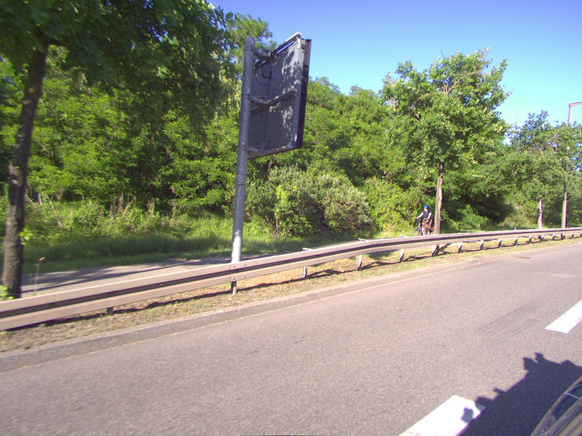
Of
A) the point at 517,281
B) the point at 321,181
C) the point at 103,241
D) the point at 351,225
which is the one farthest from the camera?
the point at 351,225

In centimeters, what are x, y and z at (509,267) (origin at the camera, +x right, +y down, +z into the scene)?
(636, 138, 1060)

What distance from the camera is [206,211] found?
16616 millimetres

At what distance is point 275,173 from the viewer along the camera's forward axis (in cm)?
1568

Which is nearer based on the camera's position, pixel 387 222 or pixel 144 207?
pixel 144 207

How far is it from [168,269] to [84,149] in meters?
7.62

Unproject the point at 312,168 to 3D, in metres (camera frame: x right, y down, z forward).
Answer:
(1.02, -2.30, 17.36)

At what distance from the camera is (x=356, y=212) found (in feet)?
57.6

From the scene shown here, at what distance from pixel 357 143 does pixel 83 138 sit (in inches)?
641

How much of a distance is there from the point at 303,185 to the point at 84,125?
849 cm

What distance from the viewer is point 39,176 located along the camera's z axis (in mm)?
13175

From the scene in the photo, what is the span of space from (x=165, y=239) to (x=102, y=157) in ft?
13.7

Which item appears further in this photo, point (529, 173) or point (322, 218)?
point (529, 173)

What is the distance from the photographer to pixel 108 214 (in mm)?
13799

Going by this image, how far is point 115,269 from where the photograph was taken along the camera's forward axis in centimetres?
796

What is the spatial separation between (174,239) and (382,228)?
13.2m

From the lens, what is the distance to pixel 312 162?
1710cm

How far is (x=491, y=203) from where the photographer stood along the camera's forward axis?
112ft

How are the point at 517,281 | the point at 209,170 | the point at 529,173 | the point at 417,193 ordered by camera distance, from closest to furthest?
the point at 517,281, the point at 209,170, the point at 529,173, the point at 417,193

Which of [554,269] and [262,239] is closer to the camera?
[554,269]

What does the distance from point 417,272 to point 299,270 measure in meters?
3.07

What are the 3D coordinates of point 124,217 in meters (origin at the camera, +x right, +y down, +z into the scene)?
(-5.98, -0.02, 12.91)

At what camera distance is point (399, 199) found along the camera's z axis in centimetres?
2464
